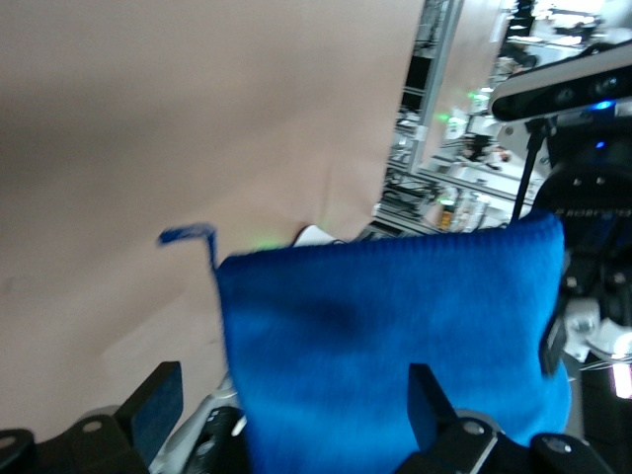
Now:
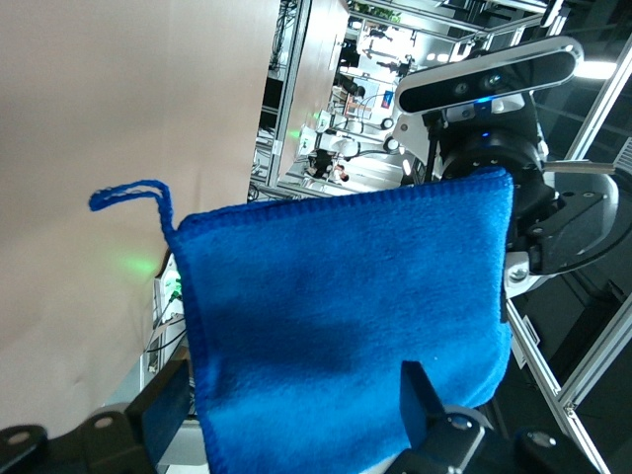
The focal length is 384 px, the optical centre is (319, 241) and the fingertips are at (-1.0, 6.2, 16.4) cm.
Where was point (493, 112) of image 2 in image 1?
[617, 114]
